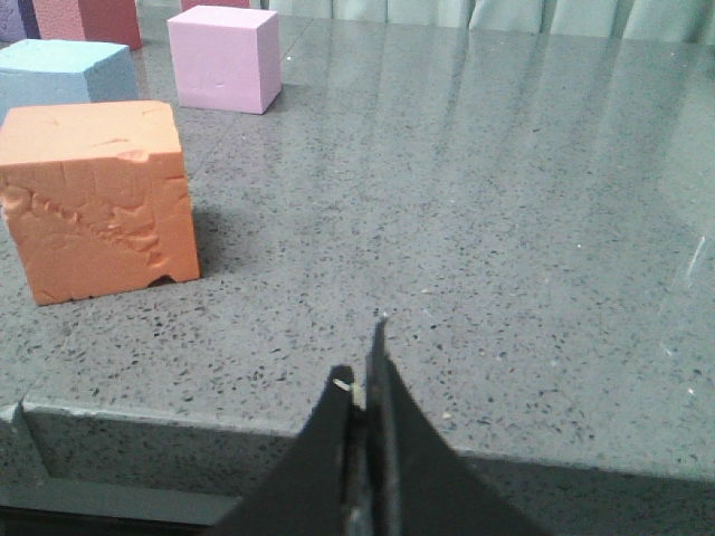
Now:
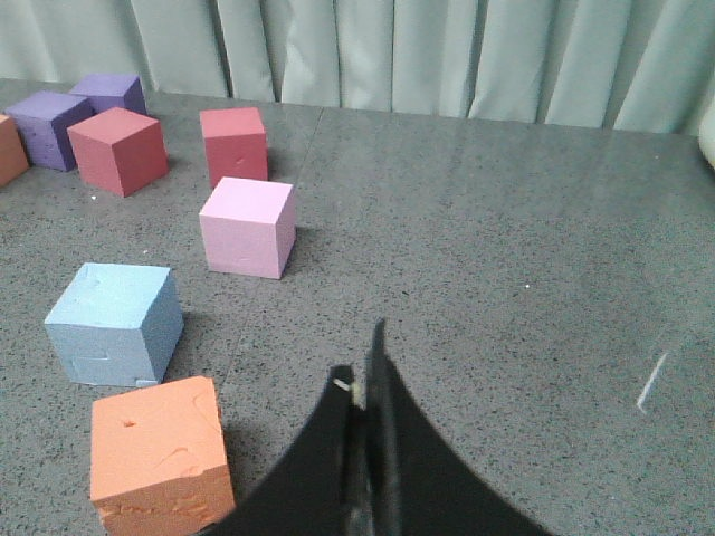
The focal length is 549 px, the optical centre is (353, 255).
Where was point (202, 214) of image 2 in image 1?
[172, 23]
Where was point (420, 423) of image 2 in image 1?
on the gripper
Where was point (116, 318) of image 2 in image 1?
[55, 68]
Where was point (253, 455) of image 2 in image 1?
[224, 231]
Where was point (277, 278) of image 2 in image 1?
[259, 113]
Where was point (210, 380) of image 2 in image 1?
[167, 104]
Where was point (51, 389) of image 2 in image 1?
out of view
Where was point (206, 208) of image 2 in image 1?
[176, 18]
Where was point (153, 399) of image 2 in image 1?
[90, 110]
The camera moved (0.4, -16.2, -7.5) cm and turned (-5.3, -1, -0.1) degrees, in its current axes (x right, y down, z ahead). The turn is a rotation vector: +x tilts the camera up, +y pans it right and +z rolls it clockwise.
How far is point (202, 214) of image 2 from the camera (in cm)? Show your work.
In image 1: (172, 23)
Lens distortion: small
Corrected for the turn = (172, 23) rotated by (5.3, 1, 0.1) degrees = (175, -38)
Parallax in y = -38 - 214 = -252 px
Pixels from centre = -38 - 255 = -293 px
Depth = (focal length * move down - pixels from centre * move ahead) / parallax = (549 * (-16.2) - (-293) * (-7.5)) / (-252) = (-8893.8 - 2197.5) / (-252) = -11091.3 / (-252) = 44.0 cm
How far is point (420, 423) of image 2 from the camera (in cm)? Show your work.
In image 1: it moves with the camera, so can't triangulate
Depth by eye ≈ 8.8 cm
